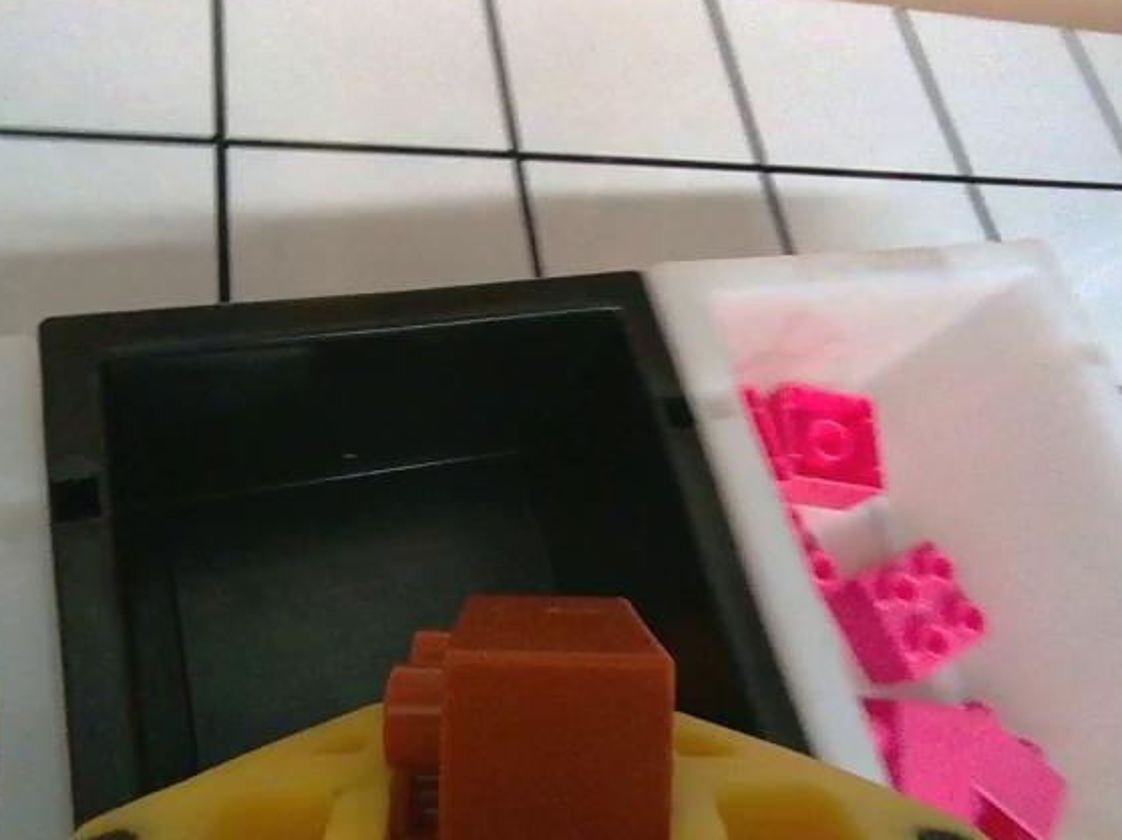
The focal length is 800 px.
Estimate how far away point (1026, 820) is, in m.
0.199
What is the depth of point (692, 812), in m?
0.067
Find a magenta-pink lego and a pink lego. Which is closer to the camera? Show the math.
Magenta-pink lego: at (907, 619), depth ≈ 22.6 cm
Pink lego: at (988, 764), depth ≈ 20.3 cm
Comparison: 20.3 < 22.6
Answer: pink lego
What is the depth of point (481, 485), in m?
0.225
